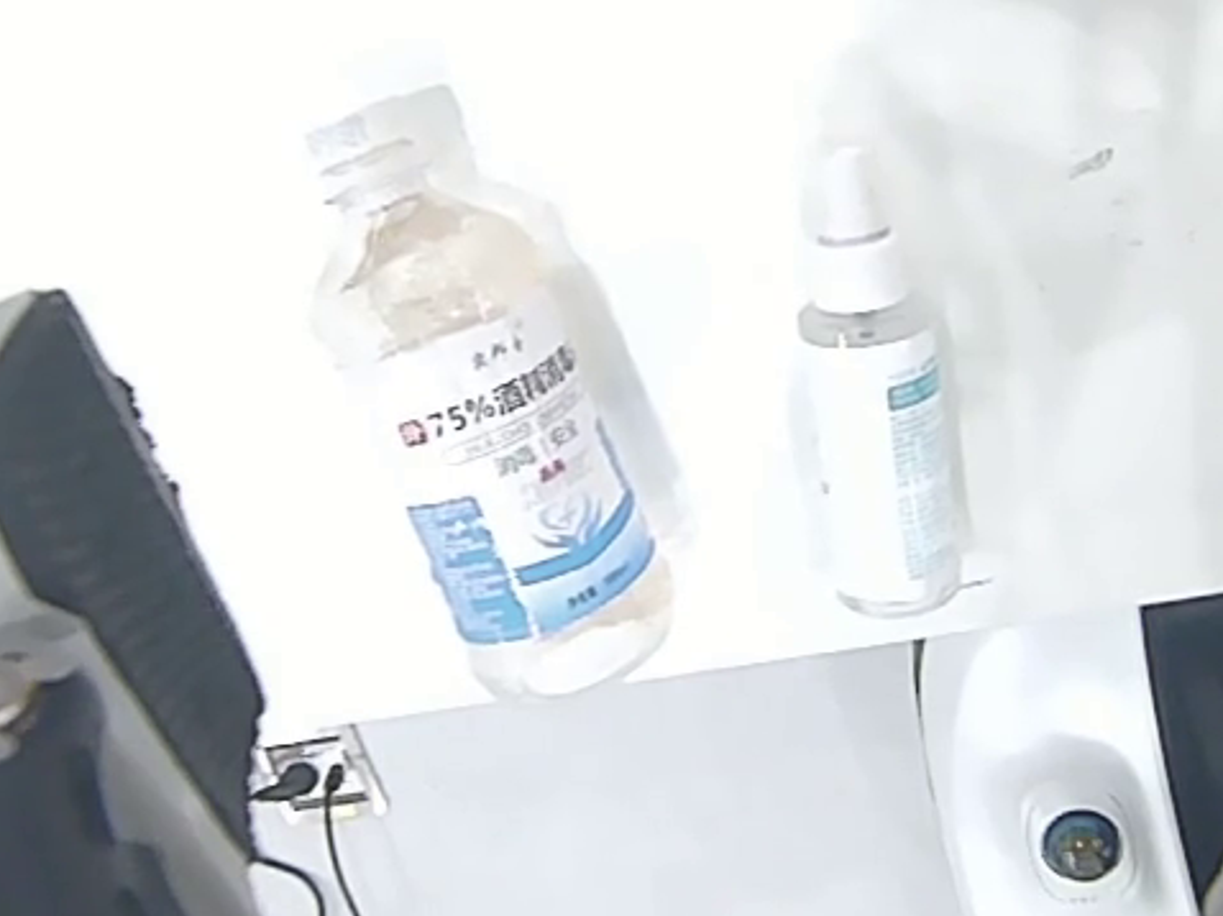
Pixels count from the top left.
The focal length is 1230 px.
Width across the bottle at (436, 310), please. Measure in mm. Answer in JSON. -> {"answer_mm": 59}
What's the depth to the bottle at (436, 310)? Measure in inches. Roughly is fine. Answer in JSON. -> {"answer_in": 13}
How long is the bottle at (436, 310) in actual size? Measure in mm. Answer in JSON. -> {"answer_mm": 174}
